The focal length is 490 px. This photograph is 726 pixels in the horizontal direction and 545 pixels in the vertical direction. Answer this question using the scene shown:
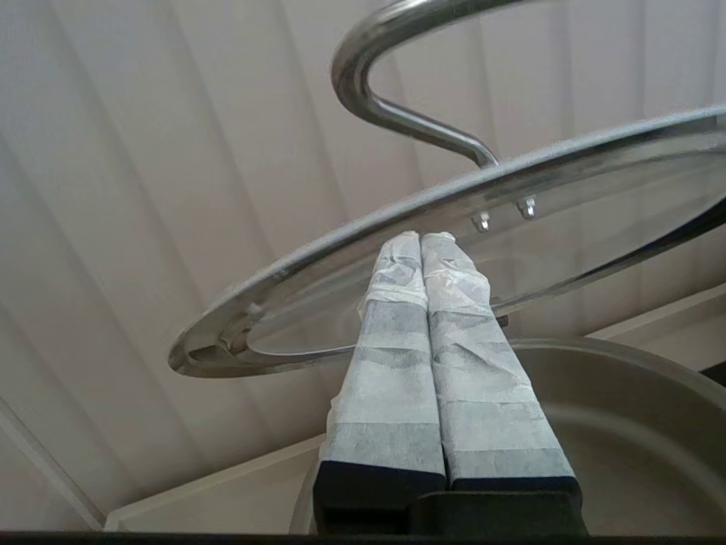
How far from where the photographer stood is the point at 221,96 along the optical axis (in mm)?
382

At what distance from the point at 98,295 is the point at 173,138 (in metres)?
0.155

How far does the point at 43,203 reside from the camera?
39.1 cm

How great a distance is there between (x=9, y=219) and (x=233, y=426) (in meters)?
0.280

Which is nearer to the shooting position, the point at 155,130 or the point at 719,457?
the point at 719,457

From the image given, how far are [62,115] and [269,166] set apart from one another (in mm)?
153

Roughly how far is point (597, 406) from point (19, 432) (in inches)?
20.36

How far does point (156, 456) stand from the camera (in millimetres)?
516

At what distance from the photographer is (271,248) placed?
1.468ft

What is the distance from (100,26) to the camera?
348mm

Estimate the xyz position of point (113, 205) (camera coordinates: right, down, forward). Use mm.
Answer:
(-202, -54, 402)

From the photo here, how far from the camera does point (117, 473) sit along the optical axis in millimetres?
514

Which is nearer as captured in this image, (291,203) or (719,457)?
(719,457)

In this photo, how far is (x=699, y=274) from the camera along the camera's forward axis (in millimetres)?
545

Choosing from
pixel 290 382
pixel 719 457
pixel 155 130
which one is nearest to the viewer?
pixel 719 457

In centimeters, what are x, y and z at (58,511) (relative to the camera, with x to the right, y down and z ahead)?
(-30.0, 23.6, 48.5)

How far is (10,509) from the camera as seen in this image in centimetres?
44.3

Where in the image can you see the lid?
(575,219)
